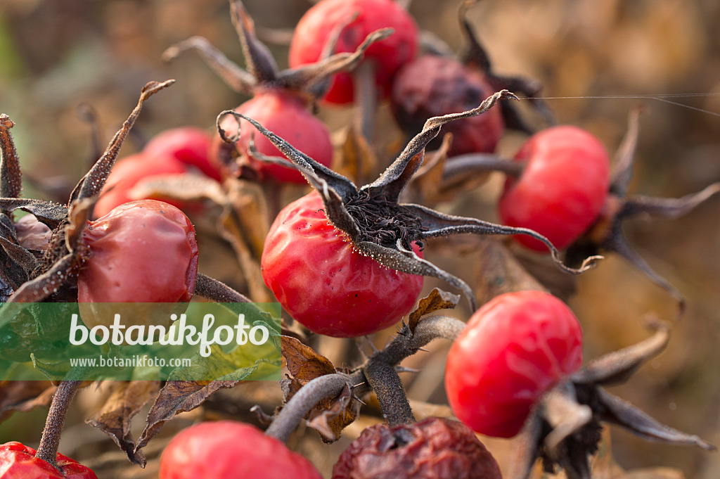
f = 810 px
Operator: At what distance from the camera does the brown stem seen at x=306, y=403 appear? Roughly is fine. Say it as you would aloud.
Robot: One hundred nine millimetres.
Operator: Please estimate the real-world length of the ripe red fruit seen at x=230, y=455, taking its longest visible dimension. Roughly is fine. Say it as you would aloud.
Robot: Nineteen millimetres.
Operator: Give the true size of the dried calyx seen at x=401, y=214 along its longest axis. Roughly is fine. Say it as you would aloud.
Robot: Fifty-six millimetres.
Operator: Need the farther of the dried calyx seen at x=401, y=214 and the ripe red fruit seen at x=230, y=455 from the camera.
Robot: The dried calyx.
